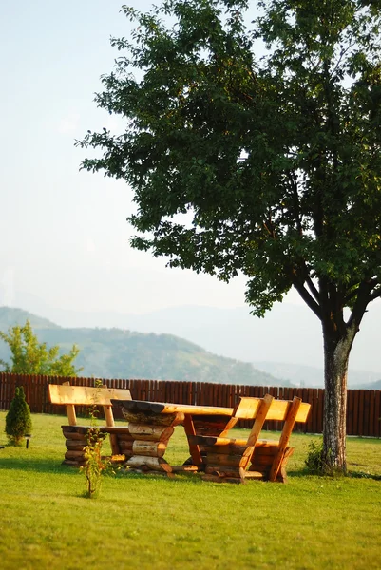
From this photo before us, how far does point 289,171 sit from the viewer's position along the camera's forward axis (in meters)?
14.6

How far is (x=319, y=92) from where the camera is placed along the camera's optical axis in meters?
14.2

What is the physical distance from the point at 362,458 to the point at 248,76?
30.0 ft

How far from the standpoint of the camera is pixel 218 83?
1454 centimetres

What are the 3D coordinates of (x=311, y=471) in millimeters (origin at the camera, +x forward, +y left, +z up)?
(14180, -2124, -3286)

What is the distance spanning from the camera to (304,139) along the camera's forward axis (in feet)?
45.1

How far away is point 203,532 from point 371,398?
2131 cm

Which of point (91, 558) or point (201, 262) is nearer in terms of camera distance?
point (91, 558)

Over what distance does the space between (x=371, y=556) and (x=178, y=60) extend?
987cm

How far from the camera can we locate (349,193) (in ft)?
42.7

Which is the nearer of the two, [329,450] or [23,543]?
[23,543]

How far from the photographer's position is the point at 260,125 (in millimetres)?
13680

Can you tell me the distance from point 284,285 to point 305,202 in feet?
5.17

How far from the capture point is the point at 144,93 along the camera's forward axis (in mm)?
14289

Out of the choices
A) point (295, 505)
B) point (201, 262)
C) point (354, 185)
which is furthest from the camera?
point (201, 262)

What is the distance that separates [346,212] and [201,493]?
567cm

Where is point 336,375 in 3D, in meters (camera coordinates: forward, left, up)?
(14.38, -2.61, -1.62)

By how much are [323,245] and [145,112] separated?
388cm

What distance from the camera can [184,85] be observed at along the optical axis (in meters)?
14.5

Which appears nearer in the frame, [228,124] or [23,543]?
[23,543]

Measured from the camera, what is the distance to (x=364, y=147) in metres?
13.1

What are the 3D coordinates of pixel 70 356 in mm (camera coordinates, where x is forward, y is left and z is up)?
(47438, 7049, -4224)

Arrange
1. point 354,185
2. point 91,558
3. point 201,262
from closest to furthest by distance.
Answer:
point 91,558
point 354,185
point 201,262
